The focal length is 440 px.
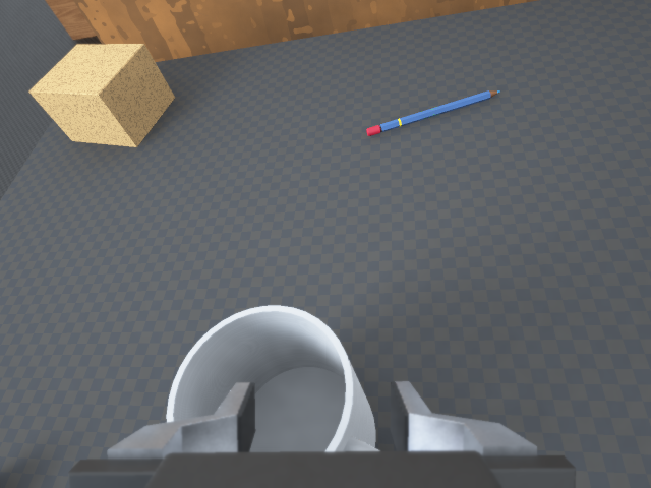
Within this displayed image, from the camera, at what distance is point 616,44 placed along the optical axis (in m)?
0.382

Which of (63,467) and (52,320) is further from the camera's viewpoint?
(52,320)

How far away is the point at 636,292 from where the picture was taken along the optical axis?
0.840 feet

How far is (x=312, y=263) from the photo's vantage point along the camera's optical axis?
0.315m

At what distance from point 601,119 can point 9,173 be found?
1.930m

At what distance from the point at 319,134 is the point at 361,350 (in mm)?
208

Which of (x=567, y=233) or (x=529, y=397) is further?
(x=567, y=233)

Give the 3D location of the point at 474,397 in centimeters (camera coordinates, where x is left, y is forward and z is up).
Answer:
(-8.2, 24.2, -8.4)

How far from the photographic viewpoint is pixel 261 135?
0.411 metres

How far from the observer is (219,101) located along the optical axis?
459mm

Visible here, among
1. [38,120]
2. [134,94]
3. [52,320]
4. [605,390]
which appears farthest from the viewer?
[38,120]

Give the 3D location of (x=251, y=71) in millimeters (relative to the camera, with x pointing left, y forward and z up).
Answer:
(80, 479, 188)

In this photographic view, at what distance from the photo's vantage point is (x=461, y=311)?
0.891 feet

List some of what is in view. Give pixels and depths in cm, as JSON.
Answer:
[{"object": "pencil", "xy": [430, 113], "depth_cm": 37.3}, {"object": "box", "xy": [105, 94], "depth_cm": 39.7}, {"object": "mug", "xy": [282, 380], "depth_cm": 26.6}]

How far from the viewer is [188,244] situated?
1.153 feet

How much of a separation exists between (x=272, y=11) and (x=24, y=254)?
1.318ft

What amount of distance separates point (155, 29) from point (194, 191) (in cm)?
33.7

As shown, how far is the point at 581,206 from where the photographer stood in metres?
0.296
